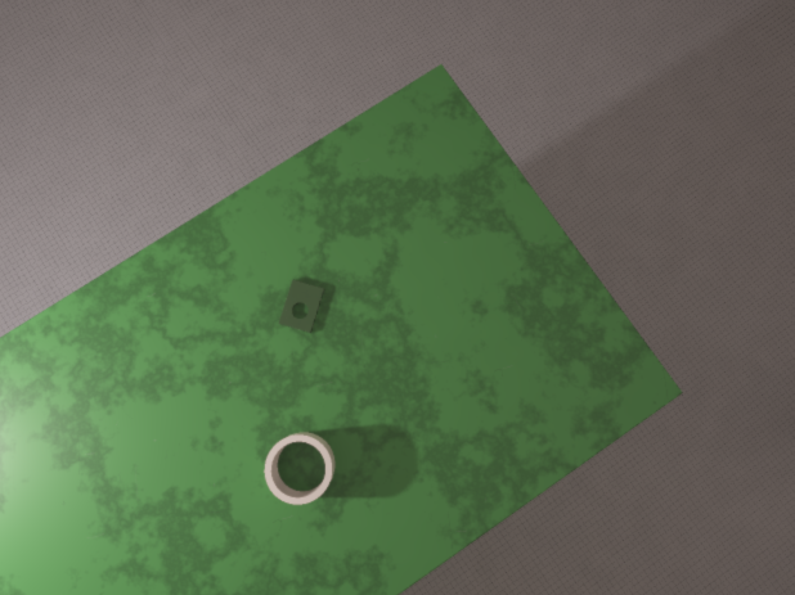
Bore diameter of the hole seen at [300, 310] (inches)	1.0
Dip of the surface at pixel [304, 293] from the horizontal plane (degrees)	0
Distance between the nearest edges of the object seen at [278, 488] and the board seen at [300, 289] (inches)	5.8
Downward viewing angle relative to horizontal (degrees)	80
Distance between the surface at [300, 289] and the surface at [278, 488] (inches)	11.4
